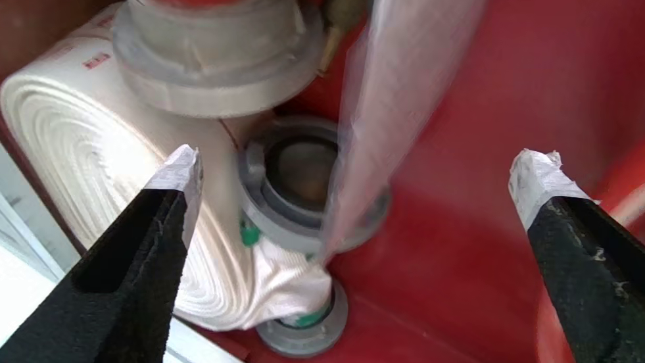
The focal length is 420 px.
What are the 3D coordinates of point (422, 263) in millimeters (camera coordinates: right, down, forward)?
(93, 76, 399)

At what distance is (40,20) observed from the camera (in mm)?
292

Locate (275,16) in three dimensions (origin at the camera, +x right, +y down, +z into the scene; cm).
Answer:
(-2.0, -7.1, 18.5)

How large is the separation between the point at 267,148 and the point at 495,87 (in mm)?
142

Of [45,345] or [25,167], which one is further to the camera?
[25,167]

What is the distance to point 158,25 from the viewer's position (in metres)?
0.179

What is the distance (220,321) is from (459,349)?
10.26 inches

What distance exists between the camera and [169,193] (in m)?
0.106

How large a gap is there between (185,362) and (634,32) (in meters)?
0.412

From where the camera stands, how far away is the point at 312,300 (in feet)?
1.379

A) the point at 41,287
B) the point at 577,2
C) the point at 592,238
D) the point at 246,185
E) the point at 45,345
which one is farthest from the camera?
the point at 41,287

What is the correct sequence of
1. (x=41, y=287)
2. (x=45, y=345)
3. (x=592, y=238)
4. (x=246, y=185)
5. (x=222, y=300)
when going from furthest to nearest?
(x=41, y=287), (x=222, y=300), (x=246, y=185), (x=592, y=238), (x=45, y=345)

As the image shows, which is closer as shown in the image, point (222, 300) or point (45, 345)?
point (45, 345)

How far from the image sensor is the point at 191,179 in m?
0.114

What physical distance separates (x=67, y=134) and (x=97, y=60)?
2.48 inches

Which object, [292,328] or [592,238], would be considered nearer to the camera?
[592,238]

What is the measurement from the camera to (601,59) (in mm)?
206

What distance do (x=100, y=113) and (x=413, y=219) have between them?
0.244 meters

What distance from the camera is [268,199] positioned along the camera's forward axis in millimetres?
266

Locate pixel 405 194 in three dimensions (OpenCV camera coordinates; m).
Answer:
(0.066, 0.011, 0.345)

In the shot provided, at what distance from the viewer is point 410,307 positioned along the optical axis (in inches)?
18.28

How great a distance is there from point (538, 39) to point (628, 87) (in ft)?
0.162

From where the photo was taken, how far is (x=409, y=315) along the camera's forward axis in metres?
0.478
